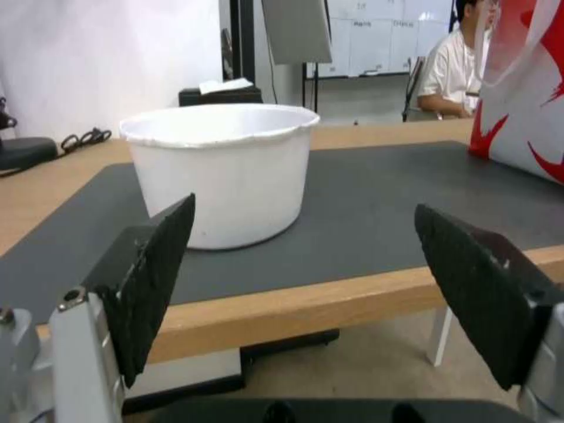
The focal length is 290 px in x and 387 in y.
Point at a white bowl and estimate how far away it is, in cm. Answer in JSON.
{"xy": [239, 156], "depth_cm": 27.4}
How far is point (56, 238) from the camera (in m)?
0.337
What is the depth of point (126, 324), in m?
0.081
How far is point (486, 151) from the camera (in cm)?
56.4
